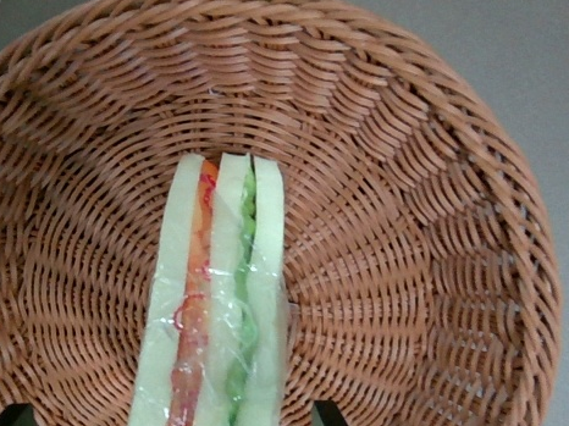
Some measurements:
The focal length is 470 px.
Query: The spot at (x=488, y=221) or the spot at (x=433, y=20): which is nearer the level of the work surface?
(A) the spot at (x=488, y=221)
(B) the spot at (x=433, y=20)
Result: (B) the spot at (x=433, y=20)
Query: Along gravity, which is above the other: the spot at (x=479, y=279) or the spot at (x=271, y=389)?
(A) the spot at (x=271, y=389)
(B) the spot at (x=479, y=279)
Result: (A) the spot at (x=271, y=389)
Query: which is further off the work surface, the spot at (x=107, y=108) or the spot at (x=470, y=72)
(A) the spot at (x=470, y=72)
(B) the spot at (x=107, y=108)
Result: (B) the spot at (x=107, y=108)
